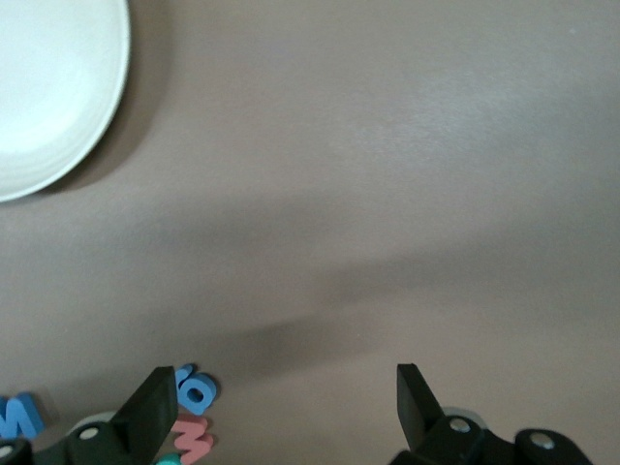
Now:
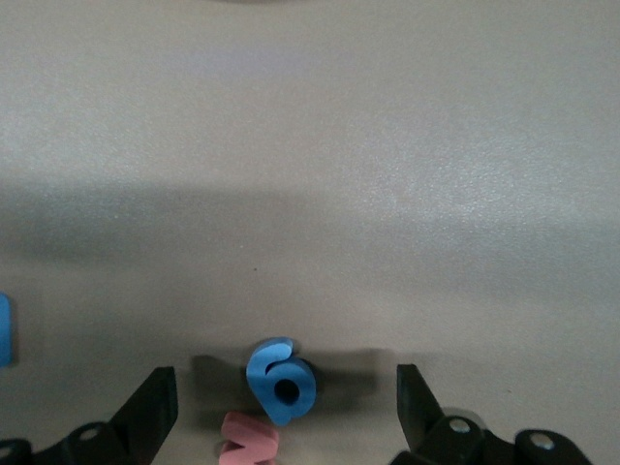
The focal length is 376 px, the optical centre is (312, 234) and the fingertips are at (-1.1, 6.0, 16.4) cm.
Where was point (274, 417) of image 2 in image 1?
[193, 410]
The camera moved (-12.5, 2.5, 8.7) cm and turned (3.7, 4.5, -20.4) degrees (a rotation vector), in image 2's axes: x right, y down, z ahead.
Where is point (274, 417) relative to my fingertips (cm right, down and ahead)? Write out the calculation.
Match in image 1: (193, 410)
Lens distortion: small
Without the rotation = (193, 410) rotated by (-3.7, -4.5, 20.4) degrees = (93, 385)
Parallax in x = 93 - 274 = -181 px
Pixels from centre = 93 - 312 = -219 px
Depth = (focal length * move right - pixels from centre * move ahead) / parallax = (376 * (-12.5) - (-219) * 8.7) / (-181) = (-4700 - (-1905.3)) / (-181) = -2794.7 / (-181) = 15.4 cm
Right of the camera = (x - centre x) * depth / focal length = (274 - 312) * 15.4 / 376 = -1.6 cm
Down from the camera = (y - centre y) * depth / focal length = (417 - 234) * 15.4 / 376 = 7.5 cm
Offset = (right, down, depth) - fingertips = (-1.6, 7.5, 15.4) - (-1.1, 6.0, 16.4) = (-0.5, 1.5, -1.0) cm
Is that point where the fingertips would close? maybe
